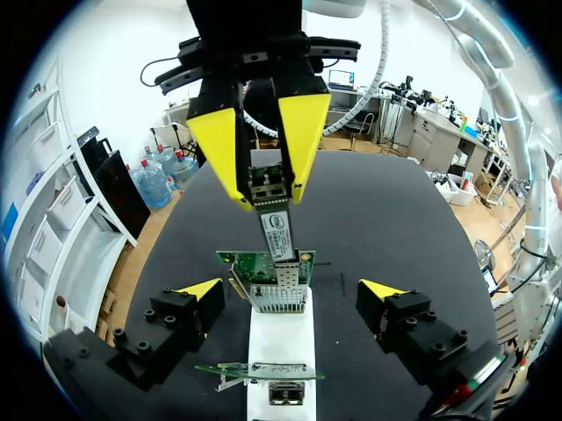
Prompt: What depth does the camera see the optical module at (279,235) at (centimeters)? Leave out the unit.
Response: 10.4

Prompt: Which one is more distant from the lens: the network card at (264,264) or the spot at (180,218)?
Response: spot at (180,218)

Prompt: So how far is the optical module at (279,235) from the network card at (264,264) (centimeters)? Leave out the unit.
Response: 3.6

